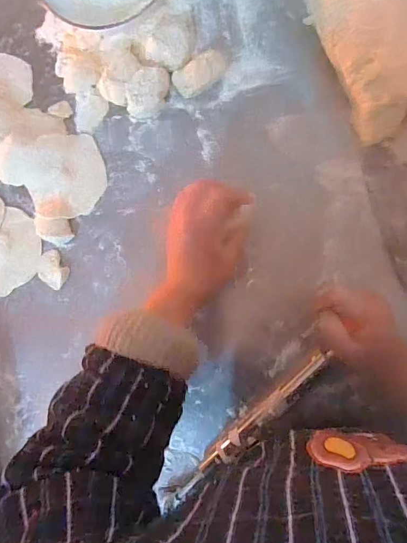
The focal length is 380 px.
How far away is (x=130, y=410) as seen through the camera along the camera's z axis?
0.317 meters

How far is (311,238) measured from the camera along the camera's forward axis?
1.511 ft

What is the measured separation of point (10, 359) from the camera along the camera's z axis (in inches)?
20.26

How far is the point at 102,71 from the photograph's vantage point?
48.6 centimetres

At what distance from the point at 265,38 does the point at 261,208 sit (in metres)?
0.218

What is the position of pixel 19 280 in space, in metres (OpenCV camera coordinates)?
(-0.247, 0.011, 0.514)

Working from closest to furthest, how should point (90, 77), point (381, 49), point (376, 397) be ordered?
point (381, 49)
point (376, 397)
point (90, 77)

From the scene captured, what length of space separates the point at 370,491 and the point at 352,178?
351 mm

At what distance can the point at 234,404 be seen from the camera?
1.533 feet

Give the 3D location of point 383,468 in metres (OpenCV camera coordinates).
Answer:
(0.102, 0.112, 0.219)

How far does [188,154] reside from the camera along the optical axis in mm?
487

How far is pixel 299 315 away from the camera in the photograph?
0.462 metres

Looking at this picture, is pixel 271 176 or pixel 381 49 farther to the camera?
pixel 271 176

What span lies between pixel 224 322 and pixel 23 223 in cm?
29.9

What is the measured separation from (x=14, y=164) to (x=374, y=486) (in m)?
0.529

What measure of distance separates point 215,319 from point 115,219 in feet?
0.606

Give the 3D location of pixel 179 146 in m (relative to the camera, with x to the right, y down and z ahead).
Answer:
(-0.031, -0.162, 0.488)

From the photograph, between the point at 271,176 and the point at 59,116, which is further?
the point at 59,116

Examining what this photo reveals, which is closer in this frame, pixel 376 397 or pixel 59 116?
pixel 376 397

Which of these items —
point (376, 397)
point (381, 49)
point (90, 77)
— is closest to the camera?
point (381, 49)

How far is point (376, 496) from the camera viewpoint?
0.196 meters

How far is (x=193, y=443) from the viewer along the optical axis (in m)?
0.476

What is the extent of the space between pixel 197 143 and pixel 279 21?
7.23 inches
